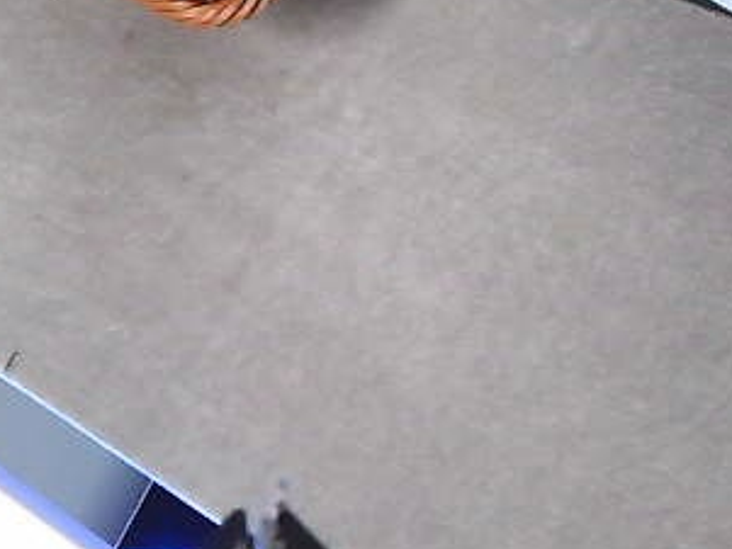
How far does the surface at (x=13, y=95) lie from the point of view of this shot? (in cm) 44.8 cm.
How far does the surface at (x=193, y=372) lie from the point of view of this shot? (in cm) 40.8 cm.
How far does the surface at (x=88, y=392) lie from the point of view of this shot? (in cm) 41.9 cm.
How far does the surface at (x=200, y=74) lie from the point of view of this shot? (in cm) 42.5 cm.
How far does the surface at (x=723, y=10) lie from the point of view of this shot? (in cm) 37.5 cm.
